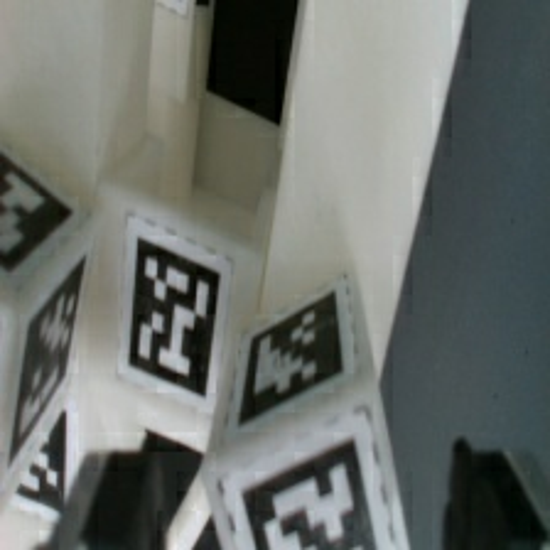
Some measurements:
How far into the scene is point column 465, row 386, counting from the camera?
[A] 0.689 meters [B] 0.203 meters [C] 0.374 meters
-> [B] 0.203 meters
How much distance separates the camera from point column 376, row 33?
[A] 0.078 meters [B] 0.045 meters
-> [A] 0.078 meters
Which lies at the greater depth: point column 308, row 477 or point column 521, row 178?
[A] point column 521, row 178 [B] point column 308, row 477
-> [A] point column 521, row 178
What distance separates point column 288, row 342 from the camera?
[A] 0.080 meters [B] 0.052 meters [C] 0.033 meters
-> [A] 0.080 meters
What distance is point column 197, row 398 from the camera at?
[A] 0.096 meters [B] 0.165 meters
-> [A] 0.096 meters
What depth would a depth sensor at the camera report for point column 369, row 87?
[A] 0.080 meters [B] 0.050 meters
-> [A] 0.080 meters
